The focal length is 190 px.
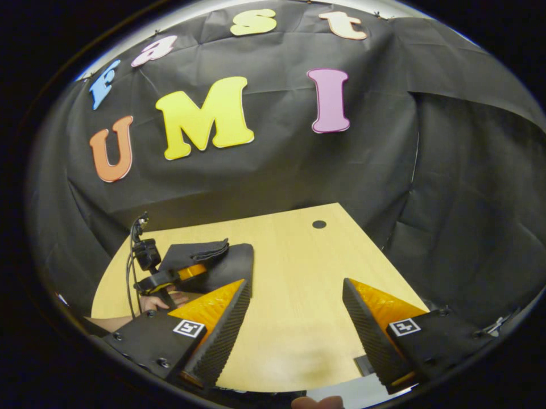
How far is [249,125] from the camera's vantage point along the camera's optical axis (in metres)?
0.62

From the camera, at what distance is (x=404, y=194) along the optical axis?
0.78 m

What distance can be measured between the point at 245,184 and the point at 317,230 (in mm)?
351

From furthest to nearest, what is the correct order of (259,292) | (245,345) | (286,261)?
(286,261) → (259,292) → (245,345)

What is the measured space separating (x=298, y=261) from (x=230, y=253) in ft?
0.78

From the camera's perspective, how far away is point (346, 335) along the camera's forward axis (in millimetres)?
297

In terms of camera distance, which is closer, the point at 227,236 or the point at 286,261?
the point at 286,261

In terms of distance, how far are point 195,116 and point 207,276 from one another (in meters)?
0.64

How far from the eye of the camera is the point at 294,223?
2.446 ft

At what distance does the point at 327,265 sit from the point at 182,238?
2.047ft

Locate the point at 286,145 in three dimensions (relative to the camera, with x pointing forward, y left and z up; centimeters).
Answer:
(66.5, -4.8, 25.3)

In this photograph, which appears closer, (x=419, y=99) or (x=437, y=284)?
(x=419, y=99)

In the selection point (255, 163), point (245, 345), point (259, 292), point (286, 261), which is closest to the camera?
point (245, 345)

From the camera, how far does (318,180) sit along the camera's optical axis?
76.2 cm

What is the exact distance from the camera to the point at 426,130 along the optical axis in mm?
577

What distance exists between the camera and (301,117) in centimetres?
61.7

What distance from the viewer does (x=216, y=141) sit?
63.7 cm

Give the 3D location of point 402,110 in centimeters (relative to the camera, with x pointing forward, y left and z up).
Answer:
(59.3, -58.7, 51.7)

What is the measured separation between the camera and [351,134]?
26.25 inches

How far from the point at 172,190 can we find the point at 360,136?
846 mm

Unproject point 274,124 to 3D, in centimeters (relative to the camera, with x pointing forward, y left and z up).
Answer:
(62.4, 0.0, 33.8)

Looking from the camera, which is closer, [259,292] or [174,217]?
[259,292]

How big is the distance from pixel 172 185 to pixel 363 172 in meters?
0.85
